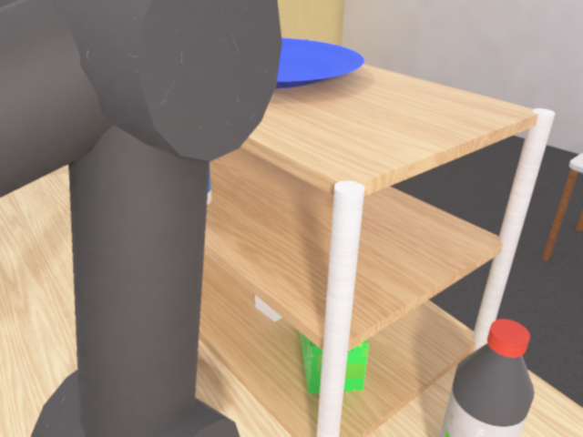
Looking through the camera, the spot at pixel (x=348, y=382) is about 56.5 cm away.
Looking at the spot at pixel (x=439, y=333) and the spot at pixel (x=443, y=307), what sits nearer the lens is the spot at pixel (x=439, y=333).
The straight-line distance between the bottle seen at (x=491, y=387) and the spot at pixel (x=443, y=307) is 160.6 cm.
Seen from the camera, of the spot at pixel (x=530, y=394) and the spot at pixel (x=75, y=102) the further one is the spot at pixel (x=530, y=394).
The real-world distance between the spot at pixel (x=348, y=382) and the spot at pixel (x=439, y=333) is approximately 16.1 cm.
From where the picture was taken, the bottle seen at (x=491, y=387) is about 41.4 cm away.
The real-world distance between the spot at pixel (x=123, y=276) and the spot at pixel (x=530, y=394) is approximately 34.2 cm.
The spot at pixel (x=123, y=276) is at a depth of 26.8 cm.
